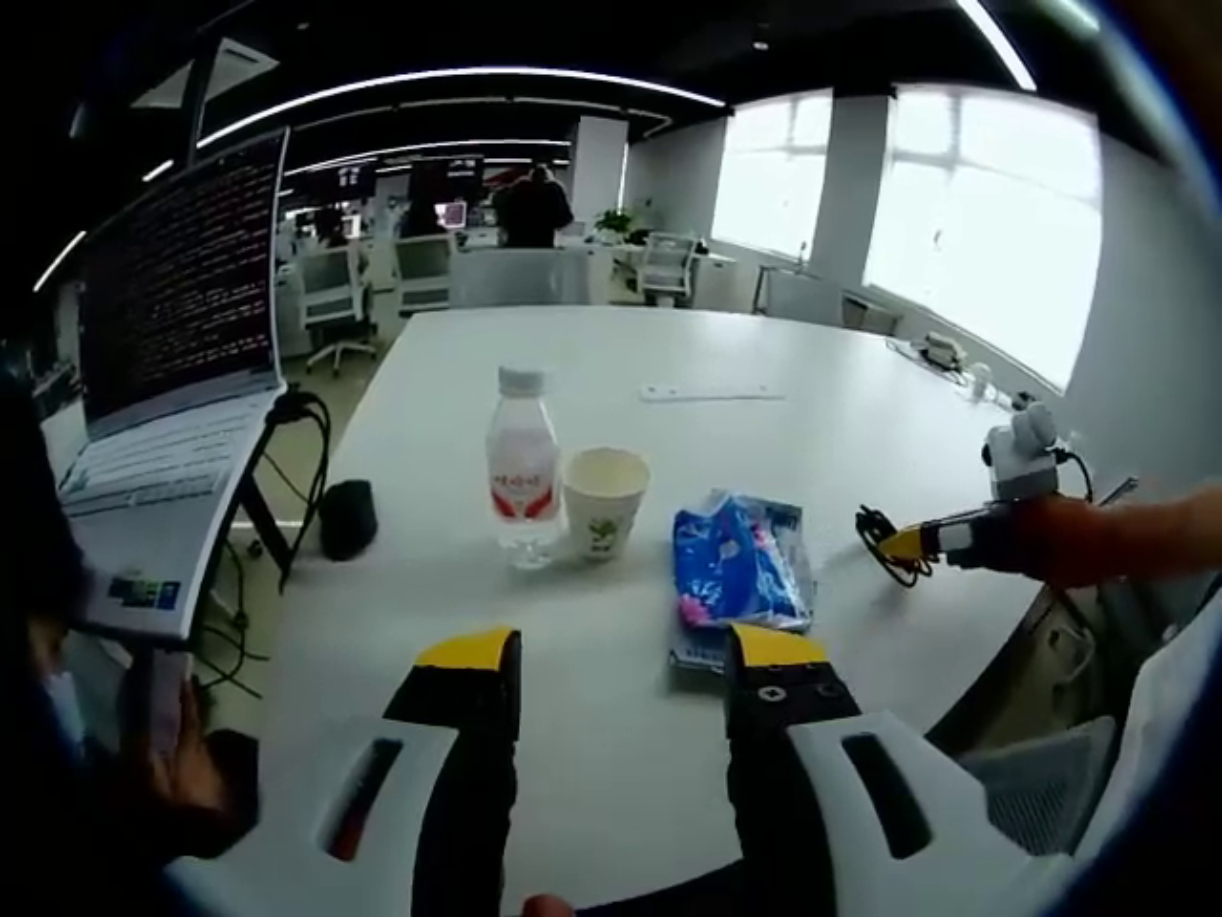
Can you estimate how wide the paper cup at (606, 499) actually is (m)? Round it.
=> ~0.06 metres
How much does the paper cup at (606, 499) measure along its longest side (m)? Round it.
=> ~0.10 metres
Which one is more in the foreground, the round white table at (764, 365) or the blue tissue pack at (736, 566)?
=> The blue tissue pack
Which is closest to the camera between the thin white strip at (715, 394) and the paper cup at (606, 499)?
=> The paper cup
